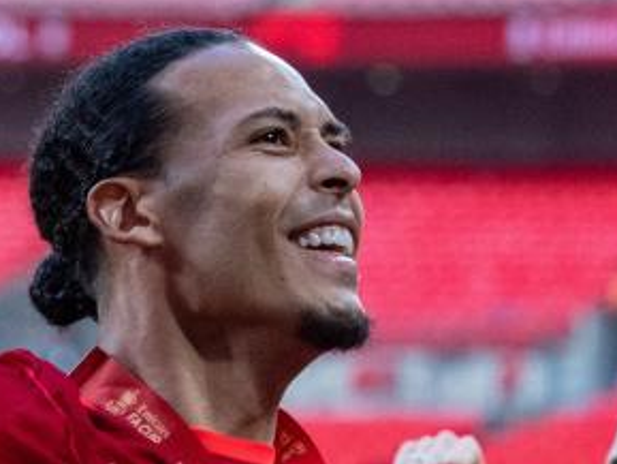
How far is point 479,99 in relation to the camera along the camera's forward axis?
861 inches

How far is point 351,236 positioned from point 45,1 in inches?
748

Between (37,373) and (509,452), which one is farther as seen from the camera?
(509,452)

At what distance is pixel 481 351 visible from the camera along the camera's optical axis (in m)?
18.5

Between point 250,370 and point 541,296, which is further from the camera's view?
point 541,296

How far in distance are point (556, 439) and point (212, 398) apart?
51.5 ft

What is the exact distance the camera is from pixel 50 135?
2654 millimetres

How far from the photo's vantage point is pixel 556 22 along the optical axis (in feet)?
66.3

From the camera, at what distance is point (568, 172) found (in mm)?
21707

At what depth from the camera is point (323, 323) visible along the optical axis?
242 centimetres

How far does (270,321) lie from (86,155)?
284 mm

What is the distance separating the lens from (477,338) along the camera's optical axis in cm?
1865

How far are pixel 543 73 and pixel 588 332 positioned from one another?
3.30 m

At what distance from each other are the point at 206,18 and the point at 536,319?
3725mm

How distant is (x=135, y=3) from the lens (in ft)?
70.0

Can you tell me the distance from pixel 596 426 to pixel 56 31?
5.42 meters

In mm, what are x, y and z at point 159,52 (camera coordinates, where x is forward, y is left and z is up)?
(2603, 149, 178)

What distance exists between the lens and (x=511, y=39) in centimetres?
2038

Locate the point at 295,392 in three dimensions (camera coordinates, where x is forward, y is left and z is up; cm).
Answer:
(1854, 9, -113)

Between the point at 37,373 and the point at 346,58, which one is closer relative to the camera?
the point at 37,373

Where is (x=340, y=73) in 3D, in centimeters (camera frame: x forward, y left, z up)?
(2142, -26, 129)
